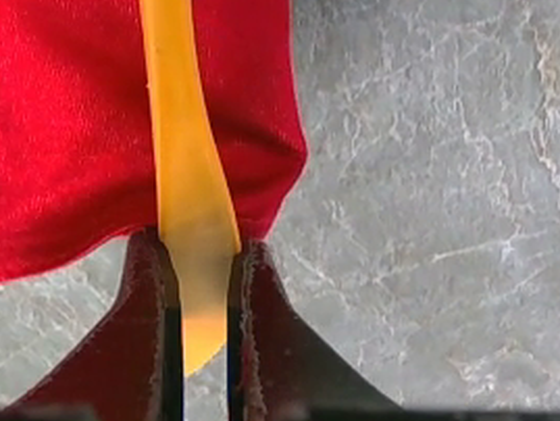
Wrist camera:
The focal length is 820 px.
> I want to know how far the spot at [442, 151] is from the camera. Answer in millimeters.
197 mm
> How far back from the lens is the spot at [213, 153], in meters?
0.125 m
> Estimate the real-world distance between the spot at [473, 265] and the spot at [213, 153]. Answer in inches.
5.1 in
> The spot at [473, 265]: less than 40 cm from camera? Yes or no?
yes
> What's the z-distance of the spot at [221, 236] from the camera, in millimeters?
133 mm
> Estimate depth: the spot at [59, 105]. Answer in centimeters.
13.1 cm
